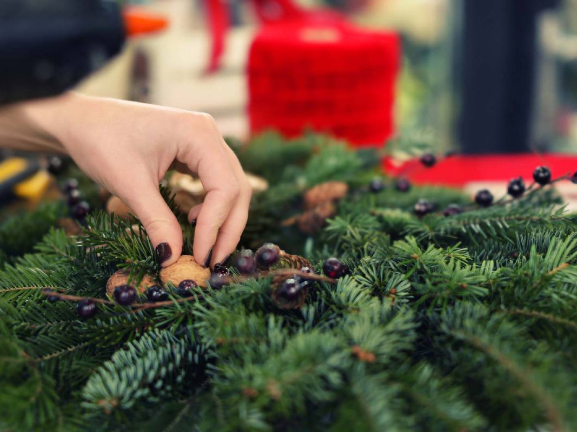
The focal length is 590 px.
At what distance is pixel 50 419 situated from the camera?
1.03 feet

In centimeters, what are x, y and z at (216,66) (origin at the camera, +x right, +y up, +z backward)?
(-16, 34, -134)

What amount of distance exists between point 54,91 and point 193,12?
159 centimetres

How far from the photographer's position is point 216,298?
1.17ft

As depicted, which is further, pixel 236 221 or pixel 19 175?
pixel 19 175

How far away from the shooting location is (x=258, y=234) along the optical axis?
1.68ft

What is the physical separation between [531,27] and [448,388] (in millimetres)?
1561

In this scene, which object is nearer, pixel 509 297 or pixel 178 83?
pixel 509 297

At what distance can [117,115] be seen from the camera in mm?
398

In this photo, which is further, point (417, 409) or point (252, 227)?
point (252, 227)

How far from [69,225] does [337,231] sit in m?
0.24

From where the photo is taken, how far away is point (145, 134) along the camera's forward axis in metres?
0.40

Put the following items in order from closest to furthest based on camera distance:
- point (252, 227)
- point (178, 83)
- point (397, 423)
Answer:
1. point (397, 423)
2. point (252, 227)
3. point (178, 83)

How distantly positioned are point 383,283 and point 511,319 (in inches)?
3.1

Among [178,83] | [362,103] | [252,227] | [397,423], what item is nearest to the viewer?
[397,423]

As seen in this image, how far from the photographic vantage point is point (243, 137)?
108cm

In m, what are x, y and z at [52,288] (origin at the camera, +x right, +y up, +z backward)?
(-0.16, -0.05, -0.40)

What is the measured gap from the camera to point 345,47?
0.88 meters

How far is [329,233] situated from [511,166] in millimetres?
446

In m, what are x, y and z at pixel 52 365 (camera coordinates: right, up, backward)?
(-0.14, -0.09, -0.35)

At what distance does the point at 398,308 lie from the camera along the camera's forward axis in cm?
36

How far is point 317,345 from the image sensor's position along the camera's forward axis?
30 cm

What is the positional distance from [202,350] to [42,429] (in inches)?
3.7
